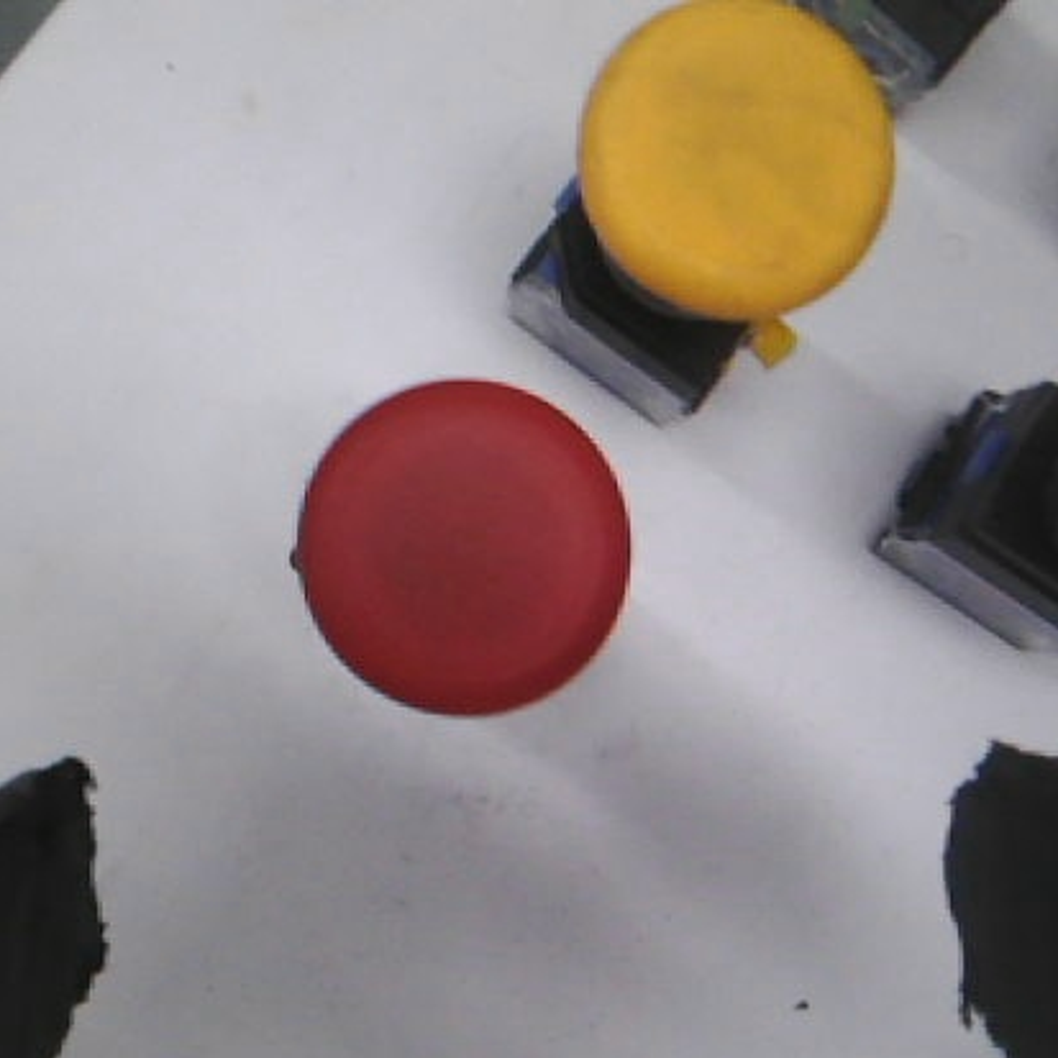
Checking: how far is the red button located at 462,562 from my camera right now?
141 millimetres.
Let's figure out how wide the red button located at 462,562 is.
38 millimetres.
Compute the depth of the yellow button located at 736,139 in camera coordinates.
148 millimetres.
